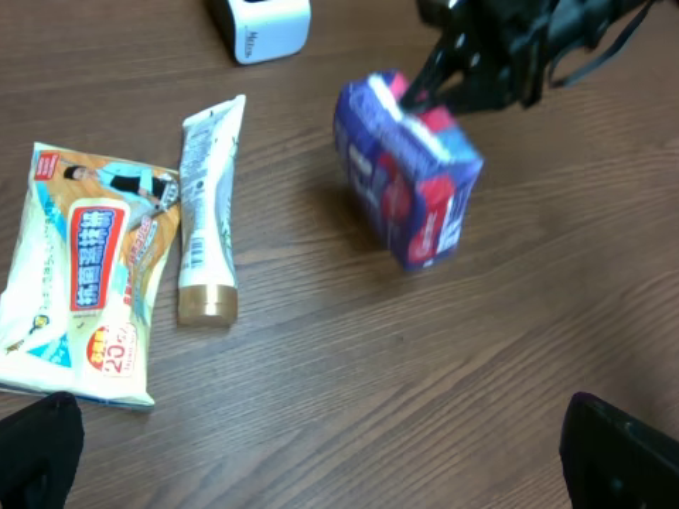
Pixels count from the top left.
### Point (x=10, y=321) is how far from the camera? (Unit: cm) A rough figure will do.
33 cm

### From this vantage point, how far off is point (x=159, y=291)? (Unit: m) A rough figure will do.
0.39 m

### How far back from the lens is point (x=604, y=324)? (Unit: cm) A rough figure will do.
53 cm

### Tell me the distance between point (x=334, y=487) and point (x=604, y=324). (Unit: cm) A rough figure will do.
36 cm

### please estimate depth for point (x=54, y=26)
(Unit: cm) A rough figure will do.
45 cm

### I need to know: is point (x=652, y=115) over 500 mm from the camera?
yes

